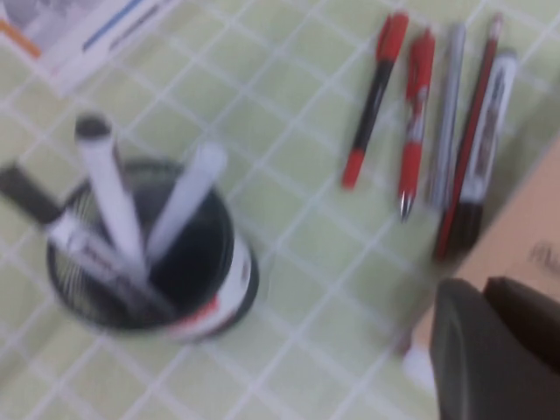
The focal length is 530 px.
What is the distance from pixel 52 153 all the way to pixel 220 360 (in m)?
0.194

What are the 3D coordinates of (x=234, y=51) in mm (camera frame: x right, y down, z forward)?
(-28, -123, 397)

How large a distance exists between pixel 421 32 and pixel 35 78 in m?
0.291

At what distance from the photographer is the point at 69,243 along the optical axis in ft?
0.824

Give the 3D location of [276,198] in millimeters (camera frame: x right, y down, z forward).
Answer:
(3, -12, 355)

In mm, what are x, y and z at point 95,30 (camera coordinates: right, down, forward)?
(-129, -136, 389)

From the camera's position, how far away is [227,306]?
28.8 cm

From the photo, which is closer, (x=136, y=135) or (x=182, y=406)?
(x=182, y=406)

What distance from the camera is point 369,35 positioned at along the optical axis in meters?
0.386

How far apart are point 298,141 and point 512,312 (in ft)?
0.915

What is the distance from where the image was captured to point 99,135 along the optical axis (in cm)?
23.1

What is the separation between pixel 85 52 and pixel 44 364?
22.2 cm

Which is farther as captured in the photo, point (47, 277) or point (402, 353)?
point (47, 277)

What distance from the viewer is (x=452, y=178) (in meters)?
0.339

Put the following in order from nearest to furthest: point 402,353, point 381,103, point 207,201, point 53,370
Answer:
point 207,201 < point 402,353 < point 53,370 < point 381,103

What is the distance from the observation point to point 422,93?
0.358 m

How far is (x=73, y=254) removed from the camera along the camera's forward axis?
25.4 centimetres

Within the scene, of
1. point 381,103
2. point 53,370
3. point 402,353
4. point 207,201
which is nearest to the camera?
point 207,201

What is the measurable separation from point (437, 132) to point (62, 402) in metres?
0.298

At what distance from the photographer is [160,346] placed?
334 mm

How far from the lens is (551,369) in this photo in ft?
0.259

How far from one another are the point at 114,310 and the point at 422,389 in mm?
179

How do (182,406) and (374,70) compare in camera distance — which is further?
(374,70)
